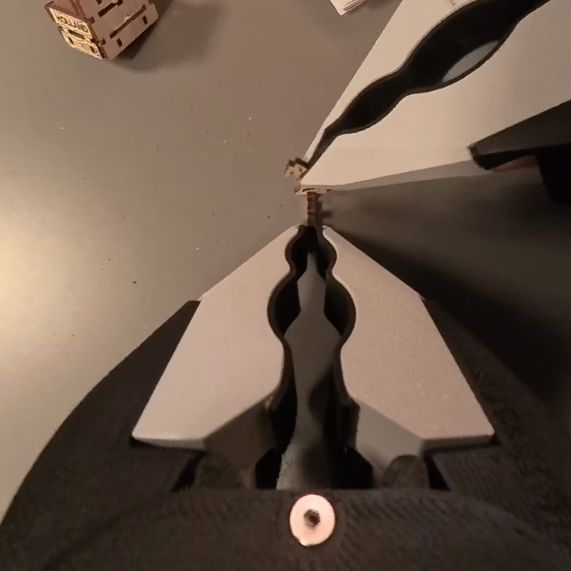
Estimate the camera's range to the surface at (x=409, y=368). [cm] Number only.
7.6
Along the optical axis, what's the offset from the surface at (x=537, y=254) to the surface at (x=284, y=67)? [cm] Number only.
2.8
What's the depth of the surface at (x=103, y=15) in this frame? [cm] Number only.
15.6
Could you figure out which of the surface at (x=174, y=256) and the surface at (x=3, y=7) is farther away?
surface at (x=3, y=7)
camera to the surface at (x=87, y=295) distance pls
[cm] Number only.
16.2
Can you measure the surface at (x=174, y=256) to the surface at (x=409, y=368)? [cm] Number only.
11.4
